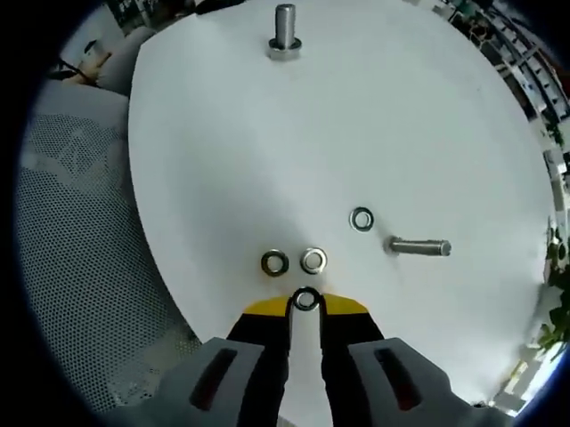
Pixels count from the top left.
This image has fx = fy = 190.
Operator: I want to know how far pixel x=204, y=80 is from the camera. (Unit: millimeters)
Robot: 149 mm
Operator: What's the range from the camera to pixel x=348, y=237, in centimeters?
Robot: 13.4 cm
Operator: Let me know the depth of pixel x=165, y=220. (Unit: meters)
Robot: 0.129 m
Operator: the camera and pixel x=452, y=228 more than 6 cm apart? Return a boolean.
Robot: true
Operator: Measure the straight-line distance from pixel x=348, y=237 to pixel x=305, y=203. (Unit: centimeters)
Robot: 4.1 cm
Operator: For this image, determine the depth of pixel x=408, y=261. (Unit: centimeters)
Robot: 13.4 cm
